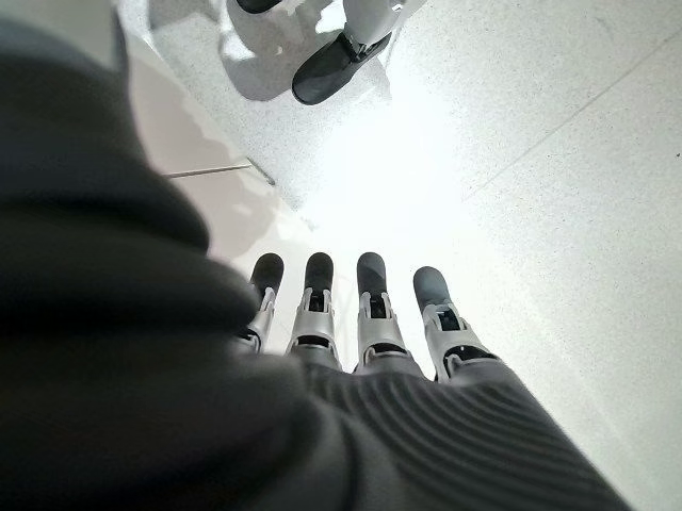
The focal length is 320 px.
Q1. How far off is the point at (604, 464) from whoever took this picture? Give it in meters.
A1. I'd say 0.758 meters.

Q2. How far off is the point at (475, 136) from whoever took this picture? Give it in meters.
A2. I'd say 0.555 meters.

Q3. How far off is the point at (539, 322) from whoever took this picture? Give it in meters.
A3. I'd say 0.665 meters.

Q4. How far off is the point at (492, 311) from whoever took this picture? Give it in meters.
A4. I'd say 0.656 meters.

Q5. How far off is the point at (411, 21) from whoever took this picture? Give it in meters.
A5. I'd say 0.501 meters.

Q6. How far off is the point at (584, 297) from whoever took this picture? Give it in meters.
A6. I'd say 0.651 meters.

